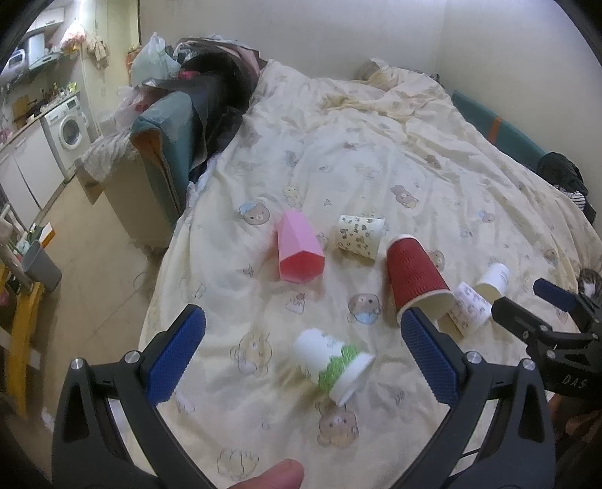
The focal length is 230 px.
- the pink cup at (300,250) actual length: 110 mm
- the pink cup at (300,250) grip opening: 57 mm
- 3D dist the white patterned cup at (337,367) to the pink cup at (300,250): 151 mm
